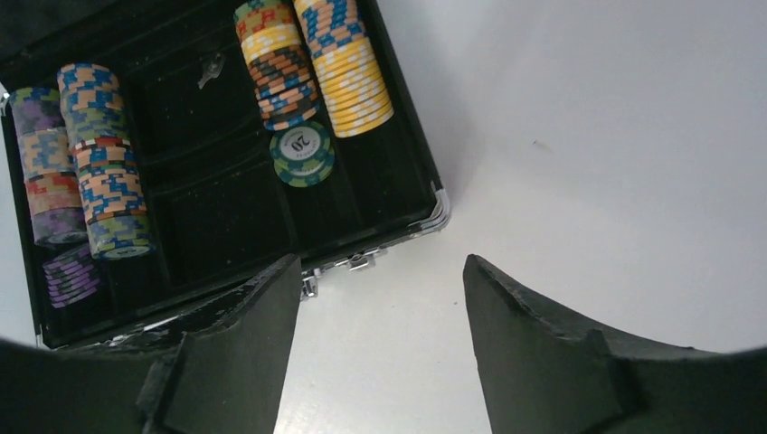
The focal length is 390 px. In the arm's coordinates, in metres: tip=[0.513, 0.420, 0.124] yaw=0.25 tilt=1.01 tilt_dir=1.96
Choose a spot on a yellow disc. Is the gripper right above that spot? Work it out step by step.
Yellow disc: pixel (365, 108)
Spot straight below the gripper: (419, 258)
Gap right in the picture ≈ -0.025 m
Gap up in the picture ≈ 0.090 m
Picture right, in the arm's axes = (cos(yaw), sin(yaw)) = (cos(0.25), sin(0.25)) = (0.969, 0.247)
Picture up, in the arm's axes = (-sin(yaw), cos(yaw)) = (-0.247, 0.969)
Move = gap right · picture right + gap up · picture up = -0.025 · (0.969, 0.247) + 0.090 · (-0.247, 0.969) = (-0.046, 0.081) m
Target = tip + move = (0.513, 0.420) + (-0.046, 0.081) = (0.467, 0.501) m
Distance to move = √((-0.046)² + 0.081²) = 0.093 m
Lined up (within 0.02 m)? 0.093 ≥ 0.02, so no
